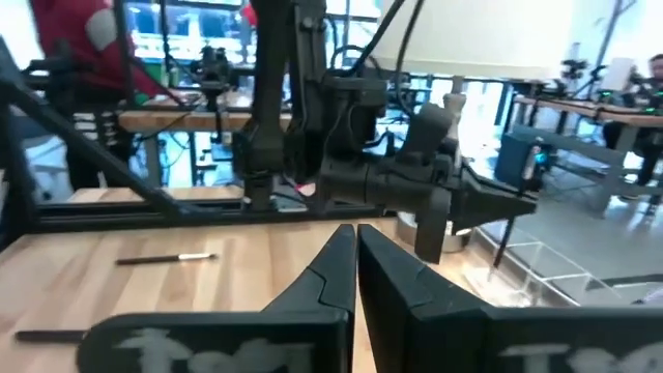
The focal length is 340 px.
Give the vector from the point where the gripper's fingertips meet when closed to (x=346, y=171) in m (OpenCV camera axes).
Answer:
(0.007, -0.030, 0.233)

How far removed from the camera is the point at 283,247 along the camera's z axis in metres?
0.531

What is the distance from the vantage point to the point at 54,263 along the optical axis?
454 mm

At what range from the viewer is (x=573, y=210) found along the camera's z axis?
2848 mm

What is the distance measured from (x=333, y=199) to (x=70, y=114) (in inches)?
64.95

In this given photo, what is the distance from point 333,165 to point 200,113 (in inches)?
53.86

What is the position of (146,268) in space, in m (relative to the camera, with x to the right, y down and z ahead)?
(-0.250, 0.118, 0.459)

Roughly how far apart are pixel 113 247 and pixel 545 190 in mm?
3665

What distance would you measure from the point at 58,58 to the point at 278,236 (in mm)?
1492

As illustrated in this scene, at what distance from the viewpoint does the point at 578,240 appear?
2.356 metres

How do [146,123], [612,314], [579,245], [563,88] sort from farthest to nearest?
1. [563,88]
2. [579,245]
3. [146,123]
4. [612,314]

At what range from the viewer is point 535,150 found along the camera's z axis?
9.983 ft

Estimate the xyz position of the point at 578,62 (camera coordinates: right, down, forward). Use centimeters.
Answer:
(247.5, -119.4, 331.4)

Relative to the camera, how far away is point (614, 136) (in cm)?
276.8

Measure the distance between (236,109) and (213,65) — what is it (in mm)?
224

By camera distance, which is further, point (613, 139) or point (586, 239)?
point (613, 139)

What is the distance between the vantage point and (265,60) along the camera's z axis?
1.546ft

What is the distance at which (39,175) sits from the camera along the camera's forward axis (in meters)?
2.830

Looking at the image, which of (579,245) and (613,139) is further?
(613,139)

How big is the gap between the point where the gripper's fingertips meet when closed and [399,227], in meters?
0.486

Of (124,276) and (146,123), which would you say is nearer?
(124,276)

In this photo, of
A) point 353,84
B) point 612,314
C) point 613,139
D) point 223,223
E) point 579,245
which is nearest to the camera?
point 612,314

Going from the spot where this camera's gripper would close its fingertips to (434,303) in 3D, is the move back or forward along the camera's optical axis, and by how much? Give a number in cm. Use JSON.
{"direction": "back", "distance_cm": 4.9}

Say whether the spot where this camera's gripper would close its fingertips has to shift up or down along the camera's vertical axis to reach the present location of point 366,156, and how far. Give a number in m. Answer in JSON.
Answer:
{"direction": "up", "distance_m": 0.045}

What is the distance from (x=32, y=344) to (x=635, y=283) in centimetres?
261.6

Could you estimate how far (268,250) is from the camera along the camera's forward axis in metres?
0.522

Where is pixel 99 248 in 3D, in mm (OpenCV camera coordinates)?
(-342, 97, 498)
